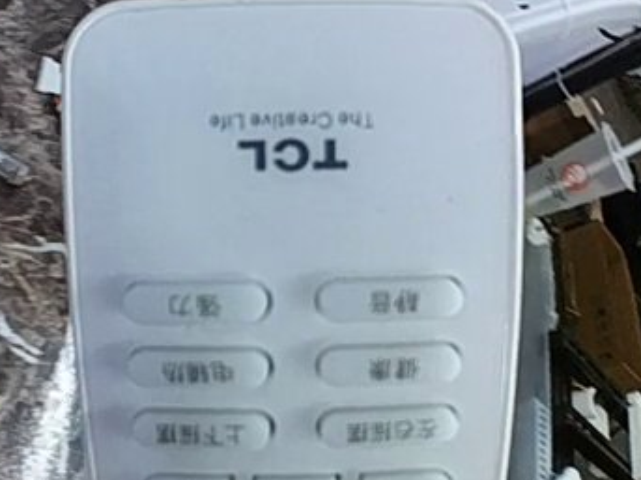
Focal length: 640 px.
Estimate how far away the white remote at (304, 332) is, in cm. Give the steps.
Real size ≈ 5.4 cm
Edge pixels: (75, 332), (518, 332)
Size in the image = 518 - 75 = 443 px
Depth = focal length × real size / size in the image = 640 × 5.4 / 443 = 7.8 cm
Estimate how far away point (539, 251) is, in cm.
88.4
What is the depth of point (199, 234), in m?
0.073
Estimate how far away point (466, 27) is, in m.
0.071
